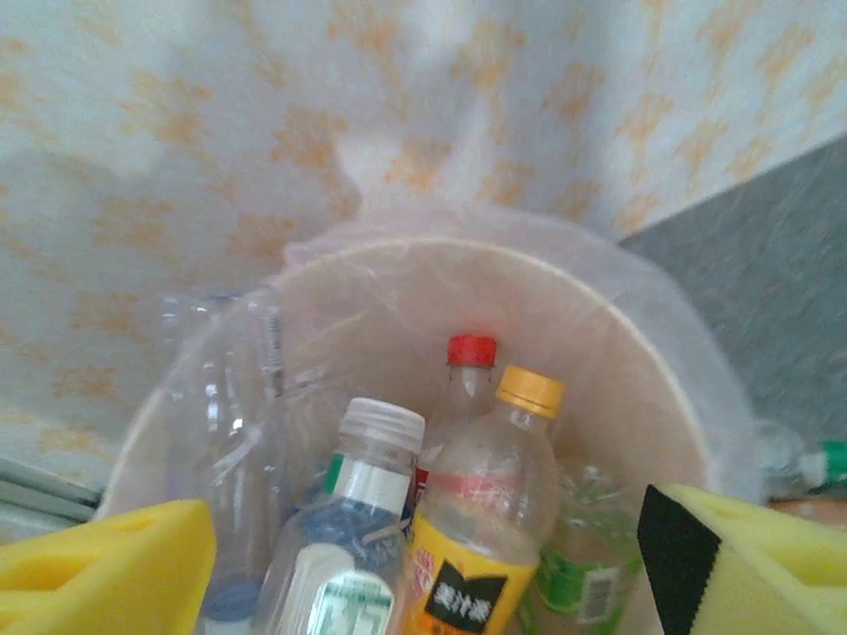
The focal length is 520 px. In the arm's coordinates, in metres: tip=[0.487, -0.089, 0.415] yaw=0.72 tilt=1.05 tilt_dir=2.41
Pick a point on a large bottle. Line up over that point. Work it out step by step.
Large bottle: at (486, 509)
Where the gripper would land: (506, 600)
Gap right in the picture ≈ -0.004 m
Gap up in the picture ≈ 0.036 m
Picture right, in the arm's axes = (cos(yaw), sin(yaw)) = (cos(0.72), sin(0.72)) = (0.752, 0.659)
Picture up, in the arm's axes = (-sin(yaw), cos(yaw)) = (-0.659, 0.752)
Move = gap right · picture right + gap up · picture up = -0.004 · (0.752, 0.659) + 0.036 · (-0.659, 0.752) = (-0.027, 0.024) m
New position = tip + move = (0.487, -0.089) + (-0.027, 0.024) = (0.460, -0.065) m
Distance to move = √((-0.027)² + 0.024²) = 0.036 m
Lined up before the move (within 0.02 m)? 0.036 ≥ 0.02, so no
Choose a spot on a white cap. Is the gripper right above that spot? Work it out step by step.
White cap: at (375, 420)
Where the gripper would land: (506, 600)
Gap right in the picture ≈ -0.050 m
Gap up in the picture ≈ 0.072 m
Picture right, in the arm's axes = (cos(yaw), sin(yaw)) = (cos(0.72), sin(0.72)) = (0.752, 0.659)
Picture up, in the arm's axes = (-sin(yaw), cos(yaw)) = (-0.659, 0.752)
Move = gap right · picture right + gap up · picture up = -0.050 · (0.752, 0.659) + 0.072 · (-0.659, 0.752) = (-0.085, 0.021) m
New position = tip + move = (0.487, -0.089) + (-0.085, 0.021) = (0.402, -0.068) m
Distance to move = √((-0.085)² + 0.021²) = 0.088 m
Lined up (within 0.02 m)? 0.088 ≥ 0.02, so no
